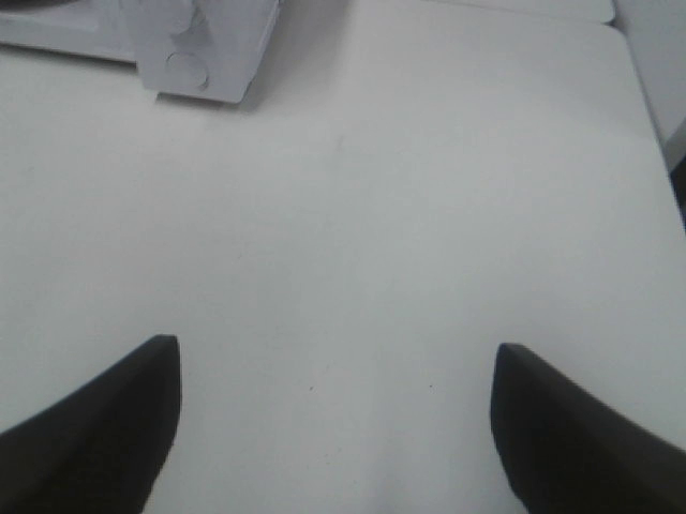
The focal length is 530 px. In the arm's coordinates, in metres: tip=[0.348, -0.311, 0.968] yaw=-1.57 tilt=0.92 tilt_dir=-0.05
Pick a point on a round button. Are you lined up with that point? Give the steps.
Round button: pixel (187, 70)
Going straight down, the gripper lands at: (306, 496)
Gap right in the picture ≈ -0.114 m
Gap up in the picture ≈ 0.332 m
Picture right, in the arm's axes = (cos(yaw), sin(yaw)) = (cos(-1.57), sin(-1.57)) = (0.001, -1.000)
Picture up, in the arm's axes = (-sin(yaw), cos(yaw)) = (1.000, 0.001)
Move = gap right × picture right + gap up × picture up = -0.114 × (0.001, -1.000) + 0.332 × (1.000, 0.001) = (0.332, 0.114) m
New position = tip + move = (0.348, -0.311) + (0.332, 0.114) = (0.680, -0.197) m
Length of the move = √(0.332² + 0.114²) = 0.351 m
Lined up (within 0.02 m)? 0.351 ≥ 0.02, so no
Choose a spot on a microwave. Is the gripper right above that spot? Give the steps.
Microwave: pixel (198, 48)
Going straight down, the gripper lands at: (306, 496)
Gap right in the picture ≈ -0.101 m
Gap up in the picture ≈ 0.333 m
Picture right, in the arm's axes = (cos(yaw), sin(yaw)) = (cos(-1.57), sin(-1.57)) = (0.001, -1.000)
Picture up, in the arm's axes = (-sin(yaw), cos(yaw)) = (1.000, 0.001)
Move = gap right × picture right + gap up × picture up = -0.101 × (0.001, -1.000) + 0.333 × (1.000, 0.001) = (0.333, 0.101) m
New position = tip + move = (0.348, -0.311) + (0.333, 0.101) = (0.681, -0.210) m
Length of the move = √(0.333² + 0.101²) = 0.348 m
Lined up (within 0.02 m)? 0.348 ≥ 0.02, so no
